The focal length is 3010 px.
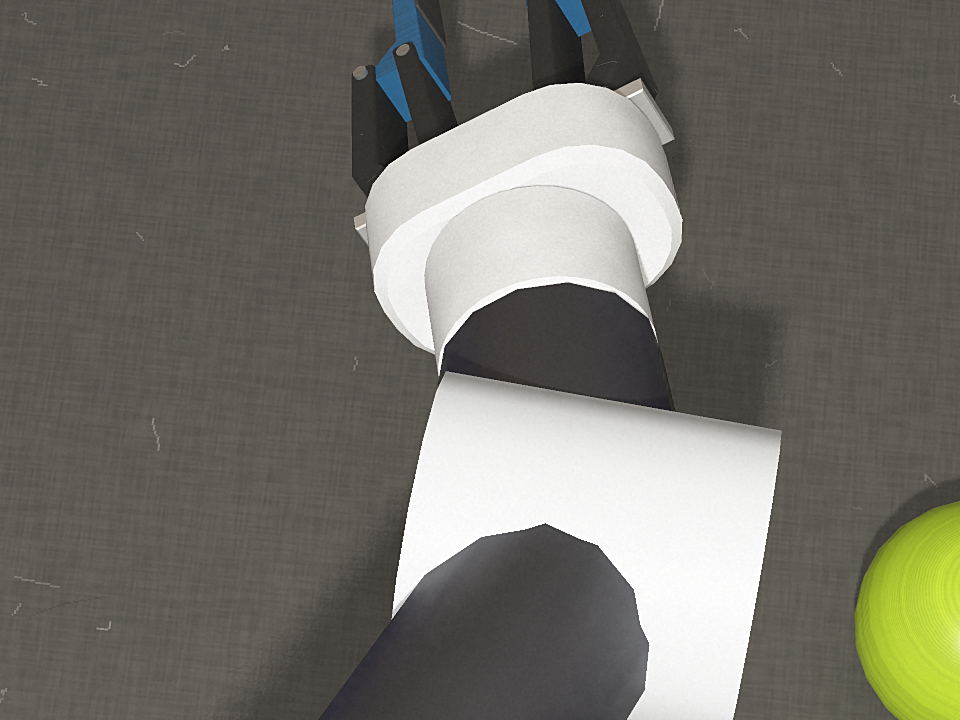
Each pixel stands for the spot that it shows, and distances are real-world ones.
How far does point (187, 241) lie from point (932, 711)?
0.30m

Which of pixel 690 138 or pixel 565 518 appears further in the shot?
pixel 690 138

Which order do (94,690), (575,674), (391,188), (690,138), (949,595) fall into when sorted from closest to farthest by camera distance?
(575,674), (391,188), (949,595), (94,690), (690,138)

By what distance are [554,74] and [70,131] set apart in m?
0.25

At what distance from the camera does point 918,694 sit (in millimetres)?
918

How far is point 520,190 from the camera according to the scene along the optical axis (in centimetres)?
81.1

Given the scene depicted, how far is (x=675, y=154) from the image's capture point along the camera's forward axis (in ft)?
3.44

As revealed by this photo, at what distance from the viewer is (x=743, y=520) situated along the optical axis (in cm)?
71.2

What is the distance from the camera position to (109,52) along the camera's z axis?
106.4 centimetres

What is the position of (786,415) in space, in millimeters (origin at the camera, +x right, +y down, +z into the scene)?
(103, 19, 1010)

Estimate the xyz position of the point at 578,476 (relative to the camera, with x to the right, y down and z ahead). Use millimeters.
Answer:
(23, 28, 716)

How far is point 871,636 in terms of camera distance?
0.93 meters

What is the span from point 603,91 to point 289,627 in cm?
24.0

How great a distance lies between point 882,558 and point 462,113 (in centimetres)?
23.1

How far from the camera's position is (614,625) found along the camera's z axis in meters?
0.70

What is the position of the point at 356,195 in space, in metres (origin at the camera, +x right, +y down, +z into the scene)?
(-0.043, -0.057, 1.042)

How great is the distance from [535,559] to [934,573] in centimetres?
24.9

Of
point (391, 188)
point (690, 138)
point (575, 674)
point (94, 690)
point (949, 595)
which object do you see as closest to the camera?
point (575, 674)

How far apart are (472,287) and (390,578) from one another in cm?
21.9

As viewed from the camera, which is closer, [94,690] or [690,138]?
[94,690]

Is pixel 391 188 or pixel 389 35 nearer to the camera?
pixel 391 188

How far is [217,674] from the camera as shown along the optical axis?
38.45 inches

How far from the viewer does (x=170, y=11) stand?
107.0cm
